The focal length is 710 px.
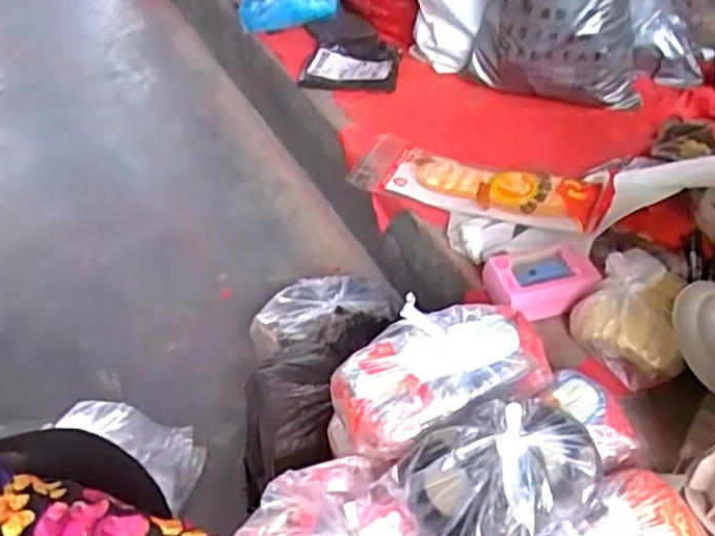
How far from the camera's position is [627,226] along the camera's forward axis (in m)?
0.84

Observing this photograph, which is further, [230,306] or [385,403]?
[230,306]

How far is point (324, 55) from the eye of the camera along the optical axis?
1.14 metres

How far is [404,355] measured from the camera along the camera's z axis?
2.060 feet

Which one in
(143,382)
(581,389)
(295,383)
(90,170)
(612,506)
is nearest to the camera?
(612,506)

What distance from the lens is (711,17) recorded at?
1271mm

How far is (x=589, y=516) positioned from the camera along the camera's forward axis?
0.57 meters

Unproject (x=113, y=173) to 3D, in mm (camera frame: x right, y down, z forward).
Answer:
(-442, -171, 1308)

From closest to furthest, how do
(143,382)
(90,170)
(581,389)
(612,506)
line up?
1. (612,506)
2. (581,389)
3. (143,382)
4. (90,170)

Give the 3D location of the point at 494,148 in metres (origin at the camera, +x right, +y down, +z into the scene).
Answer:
(0.204, -0.179, 1.055)

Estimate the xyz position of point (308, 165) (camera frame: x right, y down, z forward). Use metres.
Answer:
(-0.084, -0.174, 1.214)

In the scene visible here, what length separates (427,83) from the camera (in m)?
1.10

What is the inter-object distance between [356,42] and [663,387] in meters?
0.76

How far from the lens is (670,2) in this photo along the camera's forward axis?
3.464ft

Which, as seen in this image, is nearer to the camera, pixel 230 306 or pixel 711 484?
pixel 711 484

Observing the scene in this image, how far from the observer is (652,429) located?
69.5cm

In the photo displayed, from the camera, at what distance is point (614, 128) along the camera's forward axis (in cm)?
103.2

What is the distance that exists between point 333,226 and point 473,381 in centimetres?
61.0

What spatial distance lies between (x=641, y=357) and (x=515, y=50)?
1.662 feet

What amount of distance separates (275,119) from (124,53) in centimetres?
72.2

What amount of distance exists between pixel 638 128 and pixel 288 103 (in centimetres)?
53.9

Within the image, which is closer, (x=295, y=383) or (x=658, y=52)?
(x=295, y=383)

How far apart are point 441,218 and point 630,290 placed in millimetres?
261
